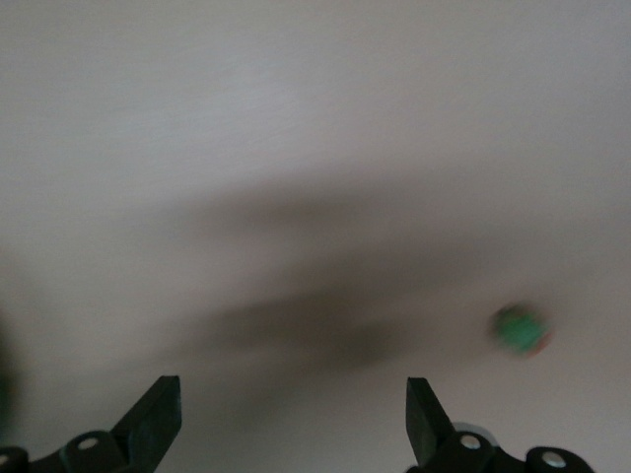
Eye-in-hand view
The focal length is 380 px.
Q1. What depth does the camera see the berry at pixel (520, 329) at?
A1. 252 mm

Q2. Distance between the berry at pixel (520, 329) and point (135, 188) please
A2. 257 mm

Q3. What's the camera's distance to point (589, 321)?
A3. 274 mm

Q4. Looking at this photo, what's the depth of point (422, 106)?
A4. 227 mm

